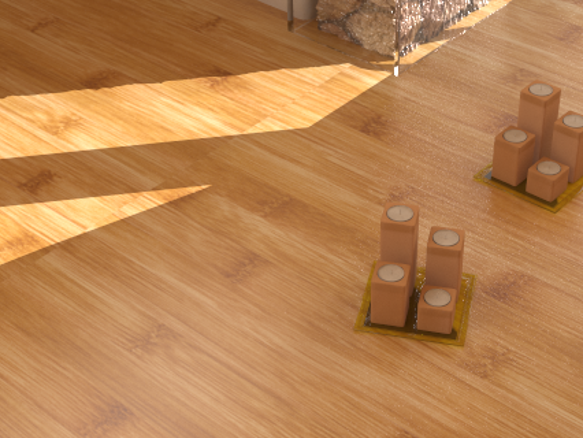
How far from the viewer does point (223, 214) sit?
1.77 m

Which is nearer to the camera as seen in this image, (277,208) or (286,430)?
(286,430)

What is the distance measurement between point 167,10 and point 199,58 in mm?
195

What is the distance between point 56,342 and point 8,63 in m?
0.74

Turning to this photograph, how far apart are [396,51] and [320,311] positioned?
61 centimetres

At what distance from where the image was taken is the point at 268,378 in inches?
59.2

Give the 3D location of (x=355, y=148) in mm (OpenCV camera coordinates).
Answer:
(99, -110, 1890)

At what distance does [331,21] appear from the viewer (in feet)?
6.89

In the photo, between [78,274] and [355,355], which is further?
[78,274]

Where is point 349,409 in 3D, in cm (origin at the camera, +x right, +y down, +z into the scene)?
(7, 23, 146)

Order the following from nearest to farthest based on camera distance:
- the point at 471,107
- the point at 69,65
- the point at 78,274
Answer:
the point at 78,274, the point at 471,107, the point at 69,65

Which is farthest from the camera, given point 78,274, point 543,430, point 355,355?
point 78,274

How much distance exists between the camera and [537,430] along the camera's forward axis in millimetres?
1425

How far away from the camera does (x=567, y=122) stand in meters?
1.77

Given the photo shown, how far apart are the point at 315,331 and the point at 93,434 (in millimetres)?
315

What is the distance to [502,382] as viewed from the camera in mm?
1486

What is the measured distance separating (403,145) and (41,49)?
706 millimetres

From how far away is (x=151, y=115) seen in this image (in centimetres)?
198

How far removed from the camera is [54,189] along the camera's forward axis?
6.00 ft

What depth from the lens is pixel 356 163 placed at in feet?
6.09

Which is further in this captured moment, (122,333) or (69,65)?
(69,65)

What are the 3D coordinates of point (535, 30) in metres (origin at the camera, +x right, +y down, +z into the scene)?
(0.43, -0.33, 2.16)

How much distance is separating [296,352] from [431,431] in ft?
0.68
